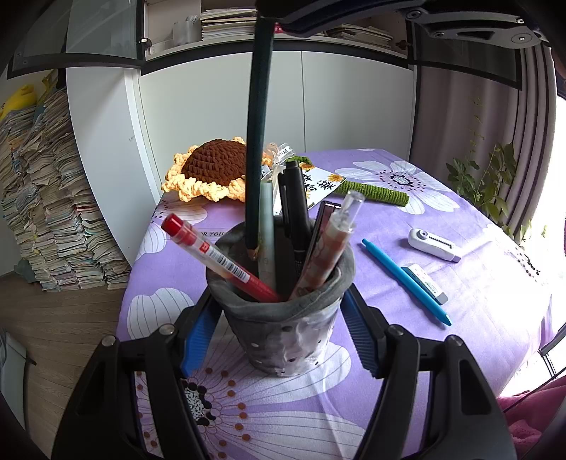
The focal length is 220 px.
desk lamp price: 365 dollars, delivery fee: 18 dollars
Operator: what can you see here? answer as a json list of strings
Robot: ["pen holder", "red marker", "blue pen", "floral tablecloth", "crocheted sunflower", "stacks of paper", "curtain", "plant", "gripper"]
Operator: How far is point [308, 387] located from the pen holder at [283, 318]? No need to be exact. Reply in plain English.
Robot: Estimated: 10 cm.
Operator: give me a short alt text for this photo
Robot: a robot gripper reaches around a cup of pens on a table with a purple floral cloth.
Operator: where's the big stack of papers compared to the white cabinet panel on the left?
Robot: next to it, on its left
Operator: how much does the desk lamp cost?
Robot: the desk lamp costs 365 dollars.
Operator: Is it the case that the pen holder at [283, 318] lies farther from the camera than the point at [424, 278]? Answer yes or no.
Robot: No.
